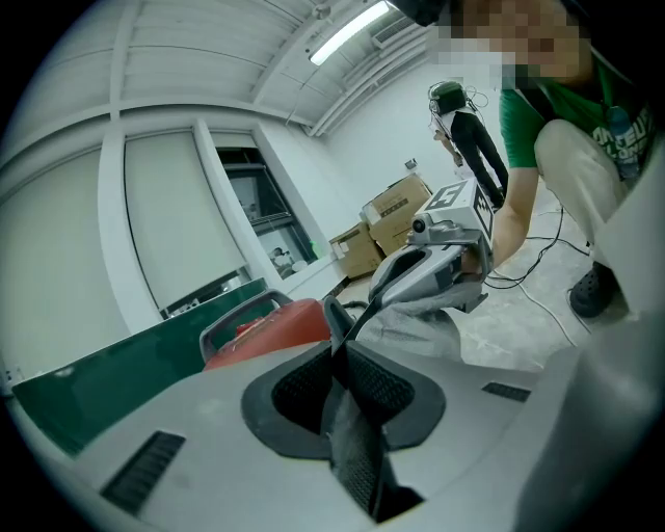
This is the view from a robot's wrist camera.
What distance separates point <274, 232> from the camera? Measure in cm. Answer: Approximately 174.0 cm.
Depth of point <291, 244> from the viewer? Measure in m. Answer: It's 1.867 m away.
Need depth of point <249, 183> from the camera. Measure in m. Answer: I'd estimate 1.621 m.
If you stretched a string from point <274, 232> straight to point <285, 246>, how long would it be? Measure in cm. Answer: About 21.1 cm apart.
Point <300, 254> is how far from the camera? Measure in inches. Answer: Approximately 75.9 in.
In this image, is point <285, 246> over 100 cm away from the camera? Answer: Yes
